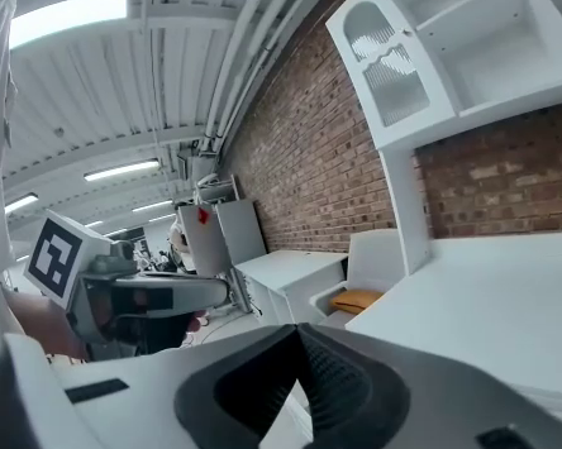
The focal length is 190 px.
[request] Where along the depth axis is the surface at (233,320), counting from the camera?
Options: 2.29 metres | 4.30 metres | 8.07 metres
[reply] 2.29 metres
[request] Where along the depth axis is the surface at (468,290), counting from the camera?
Options: 0.22 metres | 0.13 metres | 0.39 metres | 0.07 metres
[reply] 0.39 metres
[request] Where along the depth axis is the surface at (375,87), counting from the camera?
Options: 0.12 metres | 0.56 metres | 0.26 metres
[reply] 0.56 metres
[request] Where along the depth axis is the surface at (191,340), counting from the camera?
Options: 3.07 metres | 1.97 metres
[reply] 1.97 metres
[request] Where along the depth axis is the surface at (333,244), counting from the camera?
Options: 1.44 metres | 3.03 metres
[reply] 1.44 metres
[request] Where along the depth axis is the surface at (257,79), counting from the camera?
Options: 1.68 metres | 5.59 metres | 2.50 metres | 3.74 metres
[reply] 1.68 metres
[request] Give me the range from the camera to the surface at (304,130).
Options: 0.75 metres | 0.21 metres | 1.40 metres | 0.40 metres
[reply] 1.40 metres
[request] The surface at (191,340) and the surface at (304,130): distance?
Options: 1.54 metres | 2.50 metres
[reply] 2.50 metres
